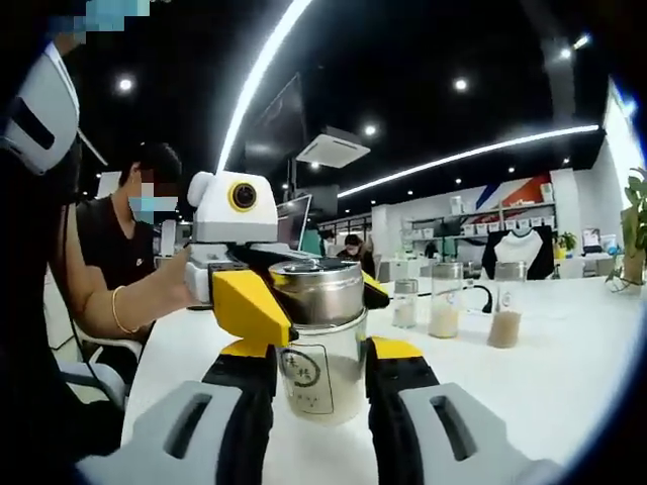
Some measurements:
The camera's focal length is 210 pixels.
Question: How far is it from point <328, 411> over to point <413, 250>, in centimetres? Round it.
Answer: roughly 565 centimetres

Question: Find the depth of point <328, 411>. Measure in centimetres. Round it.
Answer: roughly 9 centimetres

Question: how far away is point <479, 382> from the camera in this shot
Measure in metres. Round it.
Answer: roughly 0.14 metres

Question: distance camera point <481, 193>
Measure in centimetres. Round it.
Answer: roughly 404 centimetres

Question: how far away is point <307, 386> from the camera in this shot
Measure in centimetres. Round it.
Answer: roughly 9 centimetres

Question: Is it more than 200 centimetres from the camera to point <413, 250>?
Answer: yep

